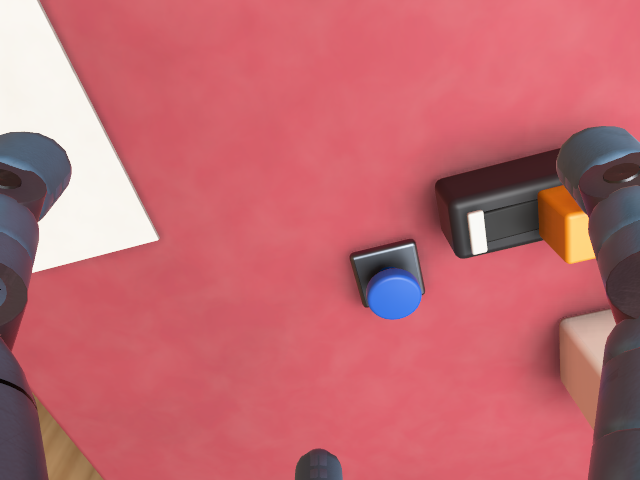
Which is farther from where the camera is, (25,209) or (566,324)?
(566,324)

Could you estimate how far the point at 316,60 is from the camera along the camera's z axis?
0.365 metres

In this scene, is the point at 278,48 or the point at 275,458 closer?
the point at 278,48

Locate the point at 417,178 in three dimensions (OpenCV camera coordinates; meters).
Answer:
(0.091, -0.058, 0.415)

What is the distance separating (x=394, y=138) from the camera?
39.6 cm

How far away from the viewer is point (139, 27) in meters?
0.352

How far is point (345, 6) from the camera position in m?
0.346

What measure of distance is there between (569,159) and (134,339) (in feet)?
1.627

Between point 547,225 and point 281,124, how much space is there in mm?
236

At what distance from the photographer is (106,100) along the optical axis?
0.378 m

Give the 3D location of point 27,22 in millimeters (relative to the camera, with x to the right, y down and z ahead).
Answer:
(-227, -169, 344)

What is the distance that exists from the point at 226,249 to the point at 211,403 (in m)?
0.224

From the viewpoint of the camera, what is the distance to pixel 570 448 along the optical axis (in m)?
0.601

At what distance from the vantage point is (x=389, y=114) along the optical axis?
15.21 inches

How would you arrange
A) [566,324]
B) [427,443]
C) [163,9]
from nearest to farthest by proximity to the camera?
[163,9] → [566,324] → [427,443]

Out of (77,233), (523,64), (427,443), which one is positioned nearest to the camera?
(523,64)

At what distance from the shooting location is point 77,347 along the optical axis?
50.6 centimetres

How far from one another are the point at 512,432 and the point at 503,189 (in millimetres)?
385

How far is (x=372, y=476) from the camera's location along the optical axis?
0.625 m

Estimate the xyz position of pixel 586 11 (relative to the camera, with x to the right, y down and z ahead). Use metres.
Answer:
(0.211, -0.181, 0.350)

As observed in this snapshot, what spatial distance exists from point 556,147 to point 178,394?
1.626ft

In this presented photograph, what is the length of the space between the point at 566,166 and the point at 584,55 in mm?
329
